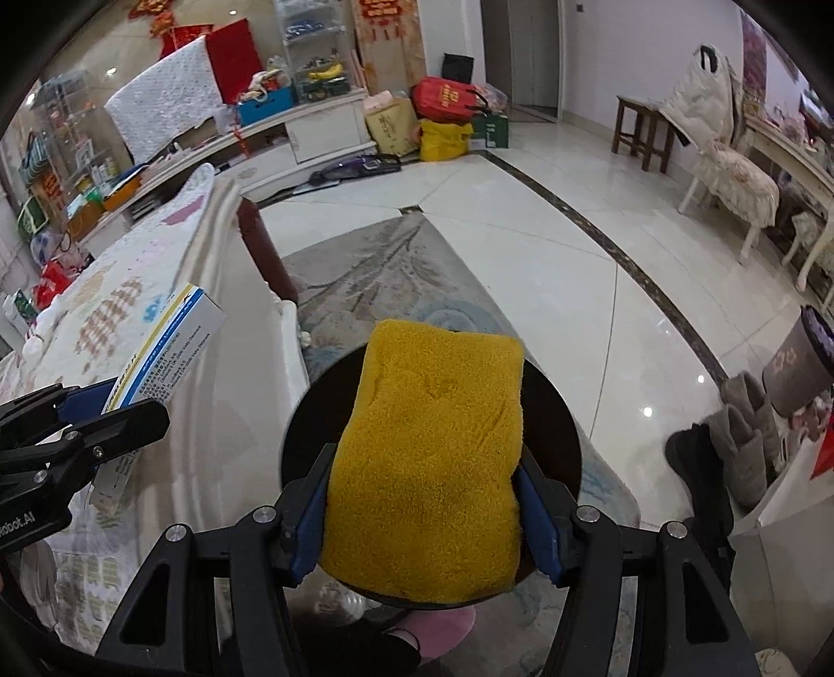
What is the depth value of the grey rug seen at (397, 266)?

About 0.957 meters.

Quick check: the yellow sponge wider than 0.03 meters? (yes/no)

Yes.

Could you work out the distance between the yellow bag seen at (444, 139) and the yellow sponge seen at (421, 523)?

About 1.798 meters.

